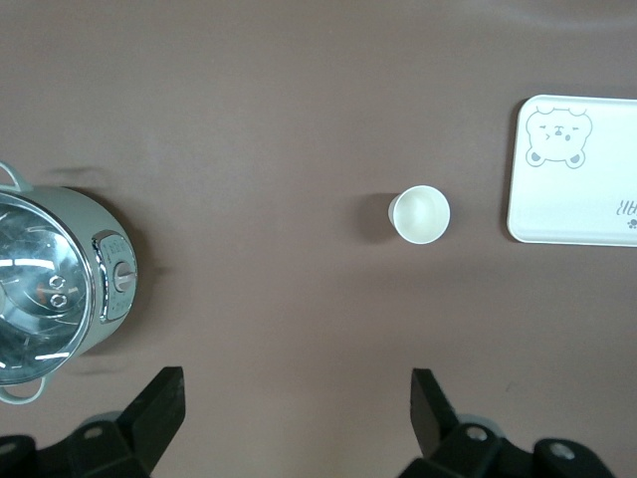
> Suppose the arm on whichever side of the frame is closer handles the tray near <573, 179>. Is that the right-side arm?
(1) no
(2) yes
(2) yes
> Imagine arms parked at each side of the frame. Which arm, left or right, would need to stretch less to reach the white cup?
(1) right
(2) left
(1) right
